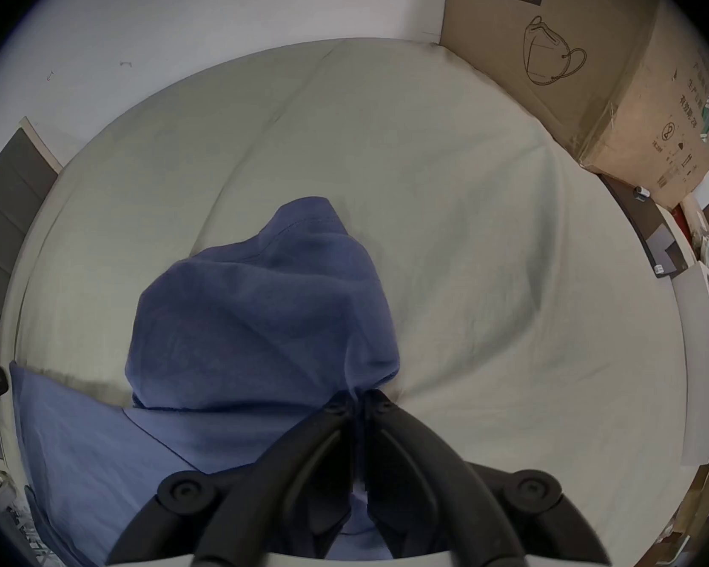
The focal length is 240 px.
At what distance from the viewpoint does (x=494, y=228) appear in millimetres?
146

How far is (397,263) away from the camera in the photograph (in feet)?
0.441

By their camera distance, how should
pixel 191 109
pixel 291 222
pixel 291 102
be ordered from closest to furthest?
pixel 291 222, pixel 291 102, pixel 191 109

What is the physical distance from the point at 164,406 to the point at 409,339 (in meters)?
0.151

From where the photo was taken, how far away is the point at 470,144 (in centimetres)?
18.7

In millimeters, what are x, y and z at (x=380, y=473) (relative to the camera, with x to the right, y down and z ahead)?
(10, 71, 72)

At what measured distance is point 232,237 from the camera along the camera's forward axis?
0.474ft

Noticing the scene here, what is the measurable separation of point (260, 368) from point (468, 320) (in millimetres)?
113

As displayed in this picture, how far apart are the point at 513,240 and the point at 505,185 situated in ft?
0.193

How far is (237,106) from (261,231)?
0.780 feet

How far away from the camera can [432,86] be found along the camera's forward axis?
249mm

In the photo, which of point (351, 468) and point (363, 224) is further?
point (363, 224)

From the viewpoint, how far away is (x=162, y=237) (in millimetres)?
149

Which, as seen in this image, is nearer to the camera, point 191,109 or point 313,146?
point 313,146

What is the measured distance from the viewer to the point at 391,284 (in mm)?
129

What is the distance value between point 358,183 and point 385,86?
203mm

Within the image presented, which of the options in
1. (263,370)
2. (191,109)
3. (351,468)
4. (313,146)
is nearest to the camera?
(351,468)

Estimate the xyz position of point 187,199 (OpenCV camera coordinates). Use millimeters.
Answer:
(-140, -72, 164)

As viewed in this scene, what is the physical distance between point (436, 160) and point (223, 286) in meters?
0.180

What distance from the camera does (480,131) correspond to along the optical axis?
0.658 feet

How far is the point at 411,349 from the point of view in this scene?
0.115 meters

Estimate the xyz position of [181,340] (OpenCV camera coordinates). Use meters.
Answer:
(-0.103, 0.033, 0.118)

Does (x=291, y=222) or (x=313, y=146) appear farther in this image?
(x=313, y=146)
